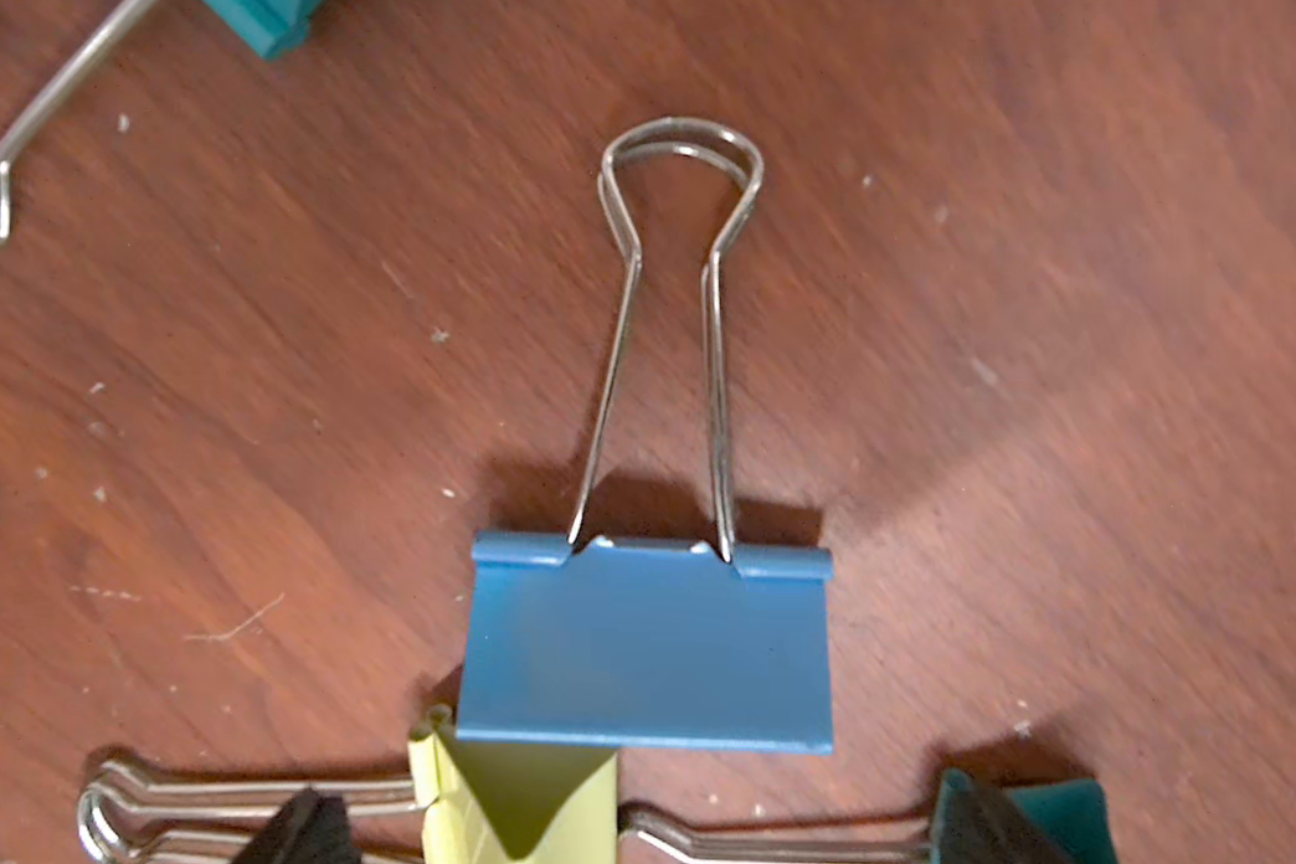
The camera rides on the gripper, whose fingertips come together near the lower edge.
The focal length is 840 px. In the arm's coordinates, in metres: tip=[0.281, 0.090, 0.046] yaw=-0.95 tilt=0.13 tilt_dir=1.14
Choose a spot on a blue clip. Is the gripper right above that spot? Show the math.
Blue clip: at (627, 642)
Going straight down, the gripper lands at: (667, 725)
Offset right in the image ~ -0.006 m
Offset up in the image ~ 0.007 m
Image right, in the arm's axes = (cos(yaw), sin(yaw)) = (cos(-0.95), sin(-0.95)) = (0.582, -0.813)
Image up, in the arm's axes = (-sin(yaw), cos(yaw)) = (0.813, 0.582)
Move = offset right * image right + offset up * image up = -0.006 * (0.582, -0.813) + 0.007 * (0.813, 0.582) = (0.002, 0.009) m
Goal = tip + move = (0.281, 0.090) + (0.002, 0.009) = (0.283, 0.099) m
Length of the move = sqrt(0.002**2 + 0.009**2) = 0.009 m
Lined up (within 0.02 m)? 0.009 < 0.02, so yes
